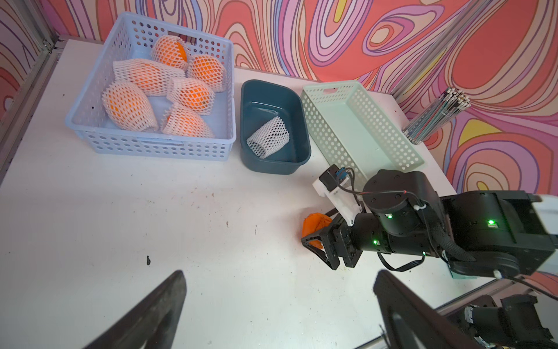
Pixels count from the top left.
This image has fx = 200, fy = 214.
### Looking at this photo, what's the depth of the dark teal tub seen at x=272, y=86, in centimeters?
52.8 centimeters from the camera.

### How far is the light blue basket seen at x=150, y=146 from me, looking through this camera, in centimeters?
It's roughly 35.9 centimeters from the lens.

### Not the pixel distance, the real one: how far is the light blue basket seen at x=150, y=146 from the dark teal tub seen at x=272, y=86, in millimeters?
The distance is about 325 millimeters.

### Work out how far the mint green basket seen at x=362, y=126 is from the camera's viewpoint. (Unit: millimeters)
I'd estimate 678 millimeters.

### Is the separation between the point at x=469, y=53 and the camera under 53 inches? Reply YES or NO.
YES

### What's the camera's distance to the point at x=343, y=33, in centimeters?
Estimated at 65.1 centimeters.

